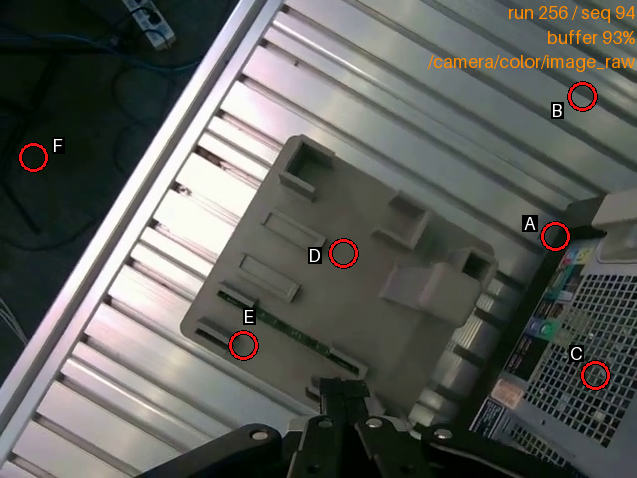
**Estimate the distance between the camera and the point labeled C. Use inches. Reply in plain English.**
About 9.9 inches.

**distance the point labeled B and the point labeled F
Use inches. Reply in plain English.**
Close to 52.1 inches.

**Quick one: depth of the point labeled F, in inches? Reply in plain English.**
Around 44.6 inches.

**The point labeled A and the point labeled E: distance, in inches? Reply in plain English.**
The distance is about 11.6 inches.

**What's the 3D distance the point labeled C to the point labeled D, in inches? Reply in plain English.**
It's about 7.9 inches.

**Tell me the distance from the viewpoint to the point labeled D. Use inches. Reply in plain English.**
Maybe 13.9 inches.

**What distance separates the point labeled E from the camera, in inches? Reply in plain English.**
About 13.7 inches from the camera.

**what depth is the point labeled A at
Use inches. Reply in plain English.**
Maybe 13.8 inches.

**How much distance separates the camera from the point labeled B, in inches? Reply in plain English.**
Somewhere near 14.8 inches.

